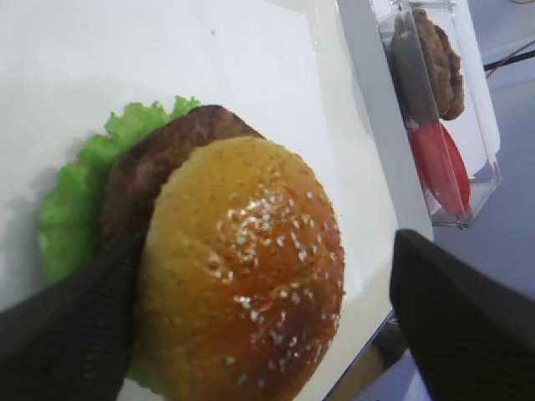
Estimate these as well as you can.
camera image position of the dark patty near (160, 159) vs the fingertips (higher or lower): higher
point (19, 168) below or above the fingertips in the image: above
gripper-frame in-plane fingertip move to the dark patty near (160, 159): left: 1.5 in, up: 1.0 in
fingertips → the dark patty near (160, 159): 2.2 in
